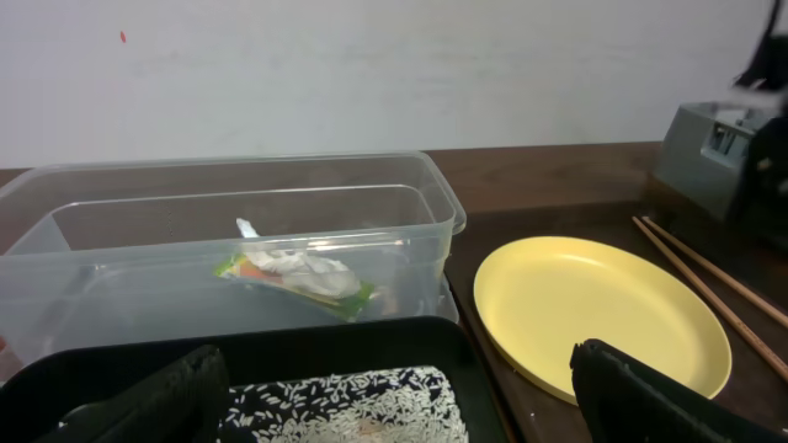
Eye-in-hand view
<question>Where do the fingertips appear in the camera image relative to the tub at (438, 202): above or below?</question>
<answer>The fingertips appear below the tub at (438, 202) in the camera image.</answer>
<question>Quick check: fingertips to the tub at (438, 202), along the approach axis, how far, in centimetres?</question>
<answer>The tub at (438, 202): 20.4 cm.</answer>
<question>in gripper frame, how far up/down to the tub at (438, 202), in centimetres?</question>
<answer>The up/down move of the end effector in its own frame that lines it up with the tub at (438, 202) is 4.6 cm down.</answer>
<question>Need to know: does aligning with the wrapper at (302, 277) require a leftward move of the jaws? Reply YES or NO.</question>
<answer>YES.</answer>
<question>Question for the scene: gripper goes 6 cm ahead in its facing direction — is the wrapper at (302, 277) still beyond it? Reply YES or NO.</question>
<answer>YES.</answer>
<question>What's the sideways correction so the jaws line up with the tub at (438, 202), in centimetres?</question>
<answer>Probably 3.1 cm right.</answer>
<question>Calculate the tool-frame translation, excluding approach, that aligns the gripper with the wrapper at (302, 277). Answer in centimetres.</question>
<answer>It's 6.1 cm left and 7.3 cm down in the gripper's frame.</answer>
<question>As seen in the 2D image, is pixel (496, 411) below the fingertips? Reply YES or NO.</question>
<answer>YES.</answer>
